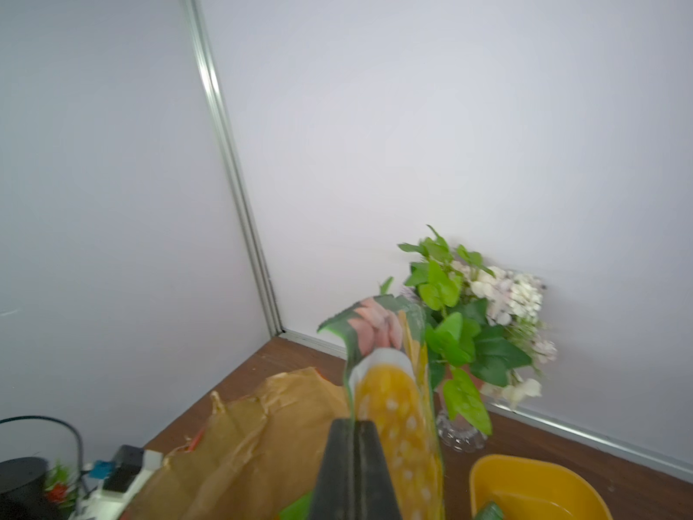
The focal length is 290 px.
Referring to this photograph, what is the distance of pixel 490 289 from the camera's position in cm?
40.1

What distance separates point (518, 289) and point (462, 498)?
1.071ft

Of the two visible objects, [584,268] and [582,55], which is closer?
[582,55]

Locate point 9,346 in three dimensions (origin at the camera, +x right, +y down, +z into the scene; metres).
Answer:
(-0.571, 0.136, 0.479)

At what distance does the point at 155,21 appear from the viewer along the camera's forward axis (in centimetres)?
60.5

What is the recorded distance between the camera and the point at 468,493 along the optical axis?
18.53 inches

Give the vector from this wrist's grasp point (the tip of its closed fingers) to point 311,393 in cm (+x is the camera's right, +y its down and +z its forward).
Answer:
(-4.7, 12.1, 30.5)

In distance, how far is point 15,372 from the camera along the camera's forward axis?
1.602 feet

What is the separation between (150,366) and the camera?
2.180 ft

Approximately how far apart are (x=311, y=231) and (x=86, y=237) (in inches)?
17.44

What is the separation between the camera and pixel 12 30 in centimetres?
44.9

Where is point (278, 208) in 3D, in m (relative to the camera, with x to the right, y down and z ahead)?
(-0.170, -0.119, 0.722)

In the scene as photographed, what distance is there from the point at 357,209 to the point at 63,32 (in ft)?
1.941

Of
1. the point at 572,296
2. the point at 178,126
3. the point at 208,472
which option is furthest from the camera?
the point at 178,126

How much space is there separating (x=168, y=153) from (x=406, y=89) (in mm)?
531

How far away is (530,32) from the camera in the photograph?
37.9 cm

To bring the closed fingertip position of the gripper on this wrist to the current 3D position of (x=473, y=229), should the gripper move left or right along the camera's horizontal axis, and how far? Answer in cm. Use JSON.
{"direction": "right", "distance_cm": 21.9}

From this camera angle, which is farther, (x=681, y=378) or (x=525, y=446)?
(x=525, y=446)

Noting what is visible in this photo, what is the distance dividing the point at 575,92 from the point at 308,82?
0.426 metres

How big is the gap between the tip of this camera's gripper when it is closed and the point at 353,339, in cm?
3.3

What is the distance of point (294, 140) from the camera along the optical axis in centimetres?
62.3

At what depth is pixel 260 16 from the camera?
563 millimetres

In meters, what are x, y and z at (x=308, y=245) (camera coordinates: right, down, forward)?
(-0.094, -0.034, 0.715)

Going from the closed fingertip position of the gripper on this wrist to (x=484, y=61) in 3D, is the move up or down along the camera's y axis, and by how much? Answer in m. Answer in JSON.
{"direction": "up", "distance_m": 0.310}

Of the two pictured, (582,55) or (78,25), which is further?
(78,25)

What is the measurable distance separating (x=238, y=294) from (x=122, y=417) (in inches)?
14.19

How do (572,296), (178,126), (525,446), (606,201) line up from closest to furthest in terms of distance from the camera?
(606,201)
(572,296)
(525,446)
(178,126)
